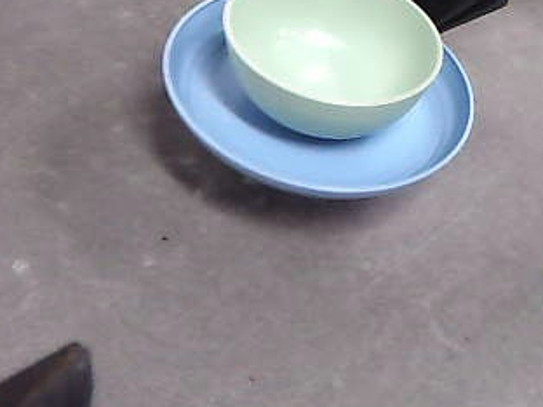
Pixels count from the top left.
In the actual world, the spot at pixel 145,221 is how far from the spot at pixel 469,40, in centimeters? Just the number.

33.9

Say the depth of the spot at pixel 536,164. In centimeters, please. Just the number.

57.0

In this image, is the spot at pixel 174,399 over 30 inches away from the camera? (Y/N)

N

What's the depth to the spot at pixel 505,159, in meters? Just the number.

0.571

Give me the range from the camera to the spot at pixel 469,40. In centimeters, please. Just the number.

67.5

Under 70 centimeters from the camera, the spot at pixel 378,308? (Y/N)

Y

